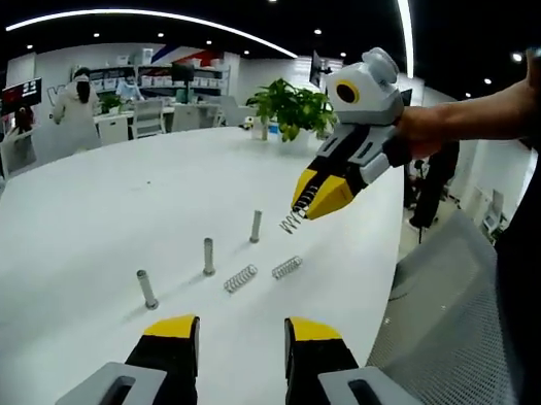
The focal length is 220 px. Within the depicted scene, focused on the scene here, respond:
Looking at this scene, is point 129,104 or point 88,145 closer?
point 88,145

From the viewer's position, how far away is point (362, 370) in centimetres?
5.3

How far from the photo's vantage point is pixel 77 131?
829mm

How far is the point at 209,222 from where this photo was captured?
39.5 cm

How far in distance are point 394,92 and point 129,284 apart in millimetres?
390

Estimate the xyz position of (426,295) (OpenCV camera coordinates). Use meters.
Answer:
(0.254, 0.139, 0.259)

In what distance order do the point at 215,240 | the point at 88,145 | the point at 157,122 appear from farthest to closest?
1. the point at 157,122
2. the point at 88,145
3. the point at 215,240

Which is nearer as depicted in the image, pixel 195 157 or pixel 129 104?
pixel 195 157

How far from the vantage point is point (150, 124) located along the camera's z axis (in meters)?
2.59

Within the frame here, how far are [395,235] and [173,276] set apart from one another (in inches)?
19.04

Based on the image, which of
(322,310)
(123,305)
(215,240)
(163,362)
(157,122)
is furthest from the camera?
(157,122)

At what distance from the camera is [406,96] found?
2182 millimetres

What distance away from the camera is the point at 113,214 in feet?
1.17

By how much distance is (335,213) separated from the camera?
508mm

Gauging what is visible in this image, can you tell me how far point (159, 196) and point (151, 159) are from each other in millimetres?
313

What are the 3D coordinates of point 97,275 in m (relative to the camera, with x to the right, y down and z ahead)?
(-0.244, 0.101, 0.224)

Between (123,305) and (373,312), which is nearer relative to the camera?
(123,305)

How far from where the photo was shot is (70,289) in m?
0.19

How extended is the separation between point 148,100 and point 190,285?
3061 mm

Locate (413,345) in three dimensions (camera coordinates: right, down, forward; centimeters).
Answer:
(20.4, 18.6, 20.1)

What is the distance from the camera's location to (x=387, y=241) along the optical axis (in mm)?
435

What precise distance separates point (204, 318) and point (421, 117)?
34.9cm

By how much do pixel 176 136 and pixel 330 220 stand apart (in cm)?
92.5
